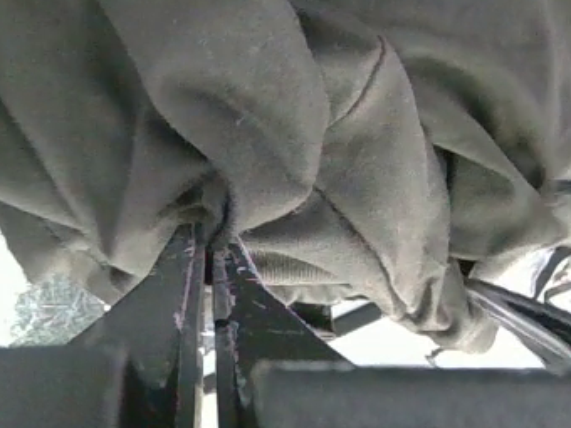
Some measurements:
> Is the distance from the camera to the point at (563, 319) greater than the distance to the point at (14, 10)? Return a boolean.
true
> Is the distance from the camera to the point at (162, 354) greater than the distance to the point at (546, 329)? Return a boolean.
false
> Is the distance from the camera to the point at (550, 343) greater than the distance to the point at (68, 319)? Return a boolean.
false
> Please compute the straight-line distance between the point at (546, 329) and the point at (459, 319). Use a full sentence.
Taking depth into account, the point at (546, 329) and the point at (459, 319) are 3.1 cm apart.
